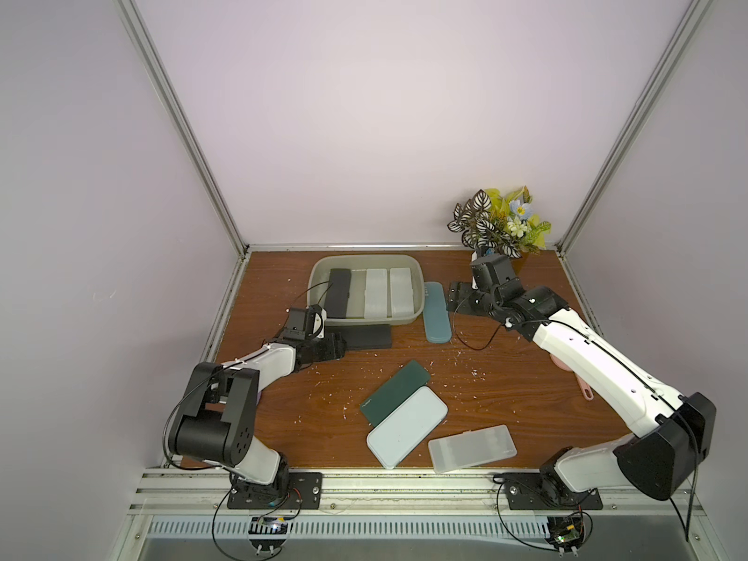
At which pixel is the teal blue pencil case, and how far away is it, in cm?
(436, 313), 104.0 cm
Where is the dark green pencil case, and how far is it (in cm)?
(405, 384), 89.8 cm
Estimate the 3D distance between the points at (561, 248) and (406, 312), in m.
0.659
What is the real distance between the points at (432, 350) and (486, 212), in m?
0.420
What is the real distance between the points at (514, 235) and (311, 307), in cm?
59.4
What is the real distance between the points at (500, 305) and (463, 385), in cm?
41.3
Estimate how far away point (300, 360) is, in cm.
69.8
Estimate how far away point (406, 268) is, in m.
1.131
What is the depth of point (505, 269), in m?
0.580
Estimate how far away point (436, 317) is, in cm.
102.9
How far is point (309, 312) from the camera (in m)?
0.783
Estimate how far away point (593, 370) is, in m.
0.462
